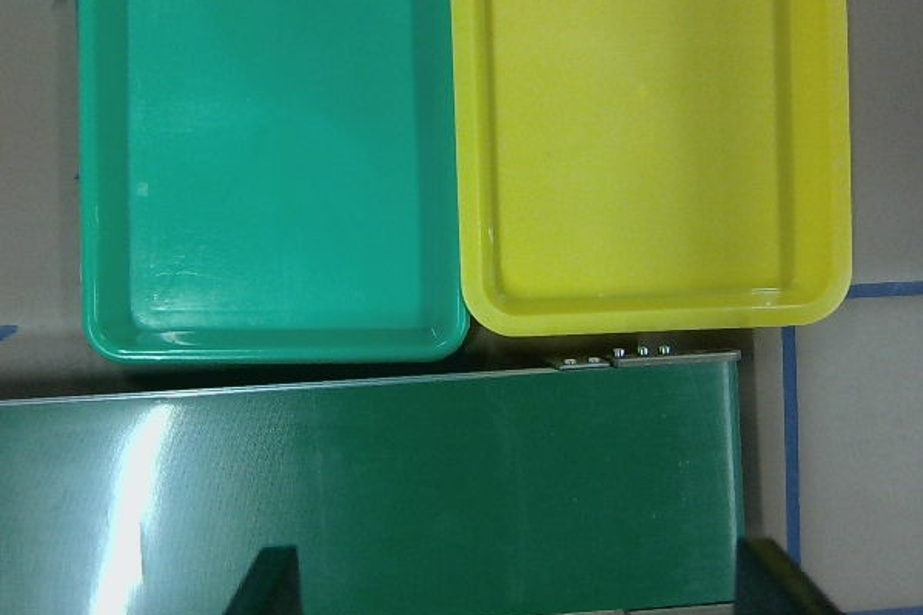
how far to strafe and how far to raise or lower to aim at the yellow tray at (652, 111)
4.9 inches to the right, 6.3 inches up
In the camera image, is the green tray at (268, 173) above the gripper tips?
yes
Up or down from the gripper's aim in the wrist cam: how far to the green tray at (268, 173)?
4.5 inches up
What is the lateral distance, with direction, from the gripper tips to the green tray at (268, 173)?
5.7 inches to the left
